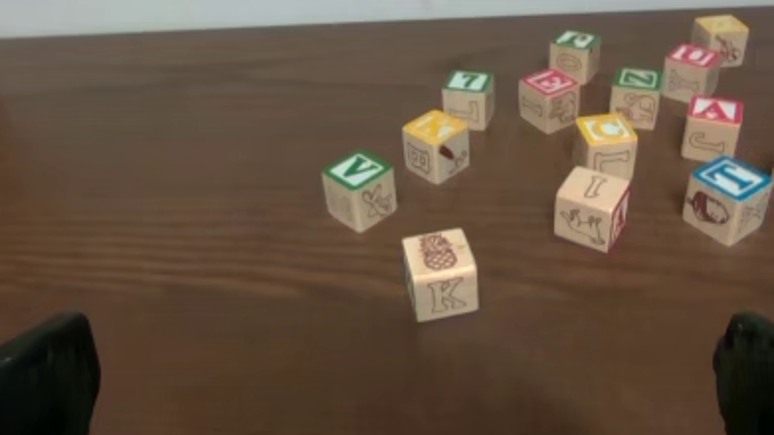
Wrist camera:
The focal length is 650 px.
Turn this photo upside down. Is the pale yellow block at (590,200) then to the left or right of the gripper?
left
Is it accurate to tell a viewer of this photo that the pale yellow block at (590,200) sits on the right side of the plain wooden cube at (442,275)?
yes
